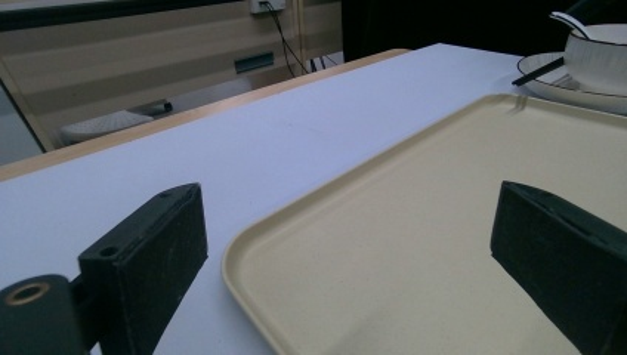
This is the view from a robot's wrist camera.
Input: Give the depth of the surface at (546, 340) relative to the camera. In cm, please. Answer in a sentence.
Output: In camera coordinates, the surface at (546, 340) has a depth of 15.0 centimeters.
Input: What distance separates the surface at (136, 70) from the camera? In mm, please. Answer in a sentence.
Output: The surface at (136, 70) appears at a camera distance of 1198 millimeters.
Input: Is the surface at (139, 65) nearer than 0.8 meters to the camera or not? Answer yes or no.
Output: no
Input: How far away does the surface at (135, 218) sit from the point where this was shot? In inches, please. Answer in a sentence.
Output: The surface at (135, 218) sits 2.9 inches from the camera.
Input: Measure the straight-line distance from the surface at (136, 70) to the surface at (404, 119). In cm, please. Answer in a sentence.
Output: The vector from the surface at (136, 70) to the surface at (404, 119) has a length of 118.2 centimeters.
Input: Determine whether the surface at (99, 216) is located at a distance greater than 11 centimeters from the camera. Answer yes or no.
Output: yes
